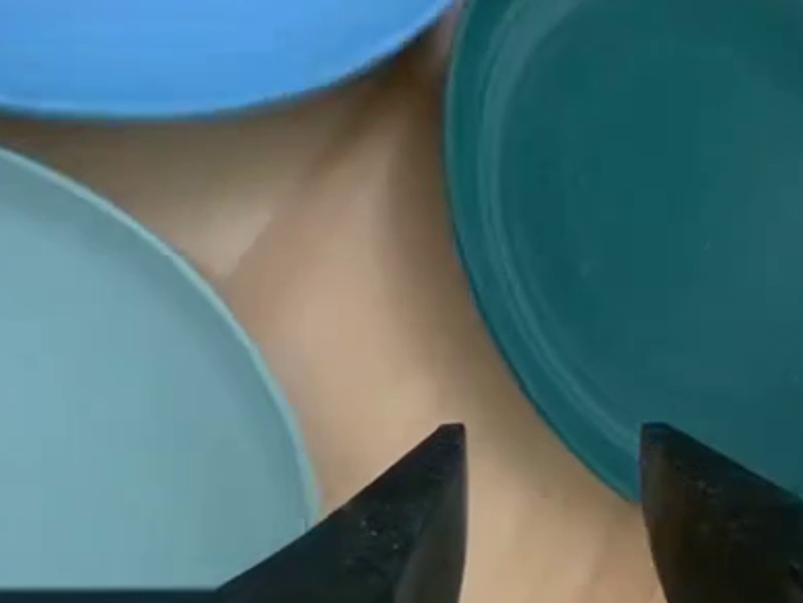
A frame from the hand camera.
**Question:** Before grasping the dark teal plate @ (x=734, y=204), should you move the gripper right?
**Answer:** Yes.

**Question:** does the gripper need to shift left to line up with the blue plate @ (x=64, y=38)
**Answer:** Yes.

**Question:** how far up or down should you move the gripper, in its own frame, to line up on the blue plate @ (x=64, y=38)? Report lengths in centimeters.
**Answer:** Up 6.5 cm.

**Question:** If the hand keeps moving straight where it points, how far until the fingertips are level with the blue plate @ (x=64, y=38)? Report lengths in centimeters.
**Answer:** Approximately 5.9 cm.

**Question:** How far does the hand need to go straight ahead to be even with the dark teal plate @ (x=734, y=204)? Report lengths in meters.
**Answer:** Approximately 0.113 m.

